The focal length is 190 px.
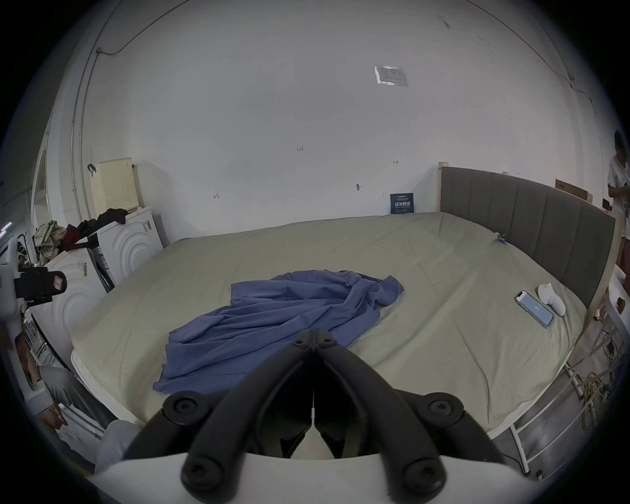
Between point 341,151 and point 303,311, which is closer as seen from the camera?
point 303,311

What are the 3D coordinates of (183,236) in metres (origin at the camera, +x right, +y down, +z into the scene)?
(-1.100, -0.132, 1.302)

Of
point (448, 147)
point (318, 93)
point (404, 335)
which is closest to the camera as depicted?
point (404, 335)

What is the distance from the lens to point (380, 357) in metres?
0.30

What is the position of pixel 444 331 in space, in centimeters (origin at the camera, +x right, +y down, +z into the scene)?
(27.3, 16.7, 30.9)

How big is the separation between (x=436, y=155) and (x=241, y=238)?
1407 mm

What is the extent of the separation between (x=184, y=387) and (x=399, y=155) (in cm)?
144.1

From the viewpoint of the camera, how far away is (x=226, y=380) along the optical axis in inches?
10.56

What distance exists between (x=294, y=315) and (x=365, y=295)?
0.16 meters

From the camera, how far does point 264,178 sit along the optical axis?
1.12 metres

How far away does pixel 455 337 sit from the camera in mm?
286

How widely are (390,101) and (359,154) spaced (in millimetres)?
451

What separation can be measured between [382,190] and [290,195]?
0.61 meters

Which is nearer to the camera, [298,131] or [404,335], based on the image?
[404,335]

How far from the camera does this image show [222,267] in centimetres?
69.5

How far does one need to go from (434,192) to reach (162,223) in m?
2.19

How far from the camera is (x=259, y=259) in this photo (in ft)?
2.38

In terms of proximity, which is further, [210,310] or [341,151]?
[341,151]

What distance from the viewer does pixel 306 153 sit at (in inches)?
41.62

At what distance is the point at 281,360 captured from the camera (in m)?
0.07

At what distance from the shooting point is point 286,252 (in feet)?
2.48

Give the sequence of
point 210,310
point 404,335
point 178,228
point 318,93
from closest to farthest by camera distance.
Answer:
point 404,335 → point 210,310 → point 318,93 → point 178,228

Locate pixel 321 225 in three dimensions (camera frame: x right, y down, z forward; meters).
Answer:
(0.036, -0.154, 1.052)
